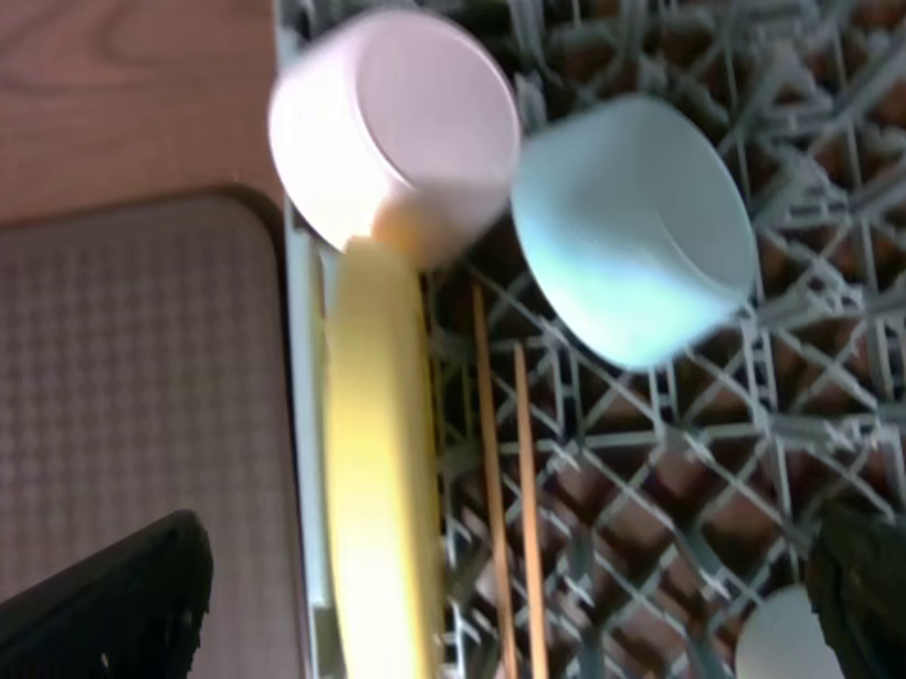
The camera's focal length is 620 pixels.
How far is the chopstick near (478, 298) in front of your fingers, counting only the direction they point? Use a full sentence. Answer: The fingertips would come level with the chopstick near (478, 298) after a forward move of 242 millimetres.
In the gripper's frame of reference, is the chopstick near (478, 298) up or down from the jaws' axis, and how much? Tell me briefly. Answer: Move the gripper 50 millimetres down.
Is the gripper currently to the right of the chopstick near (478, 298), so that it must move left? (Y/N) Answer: Y.
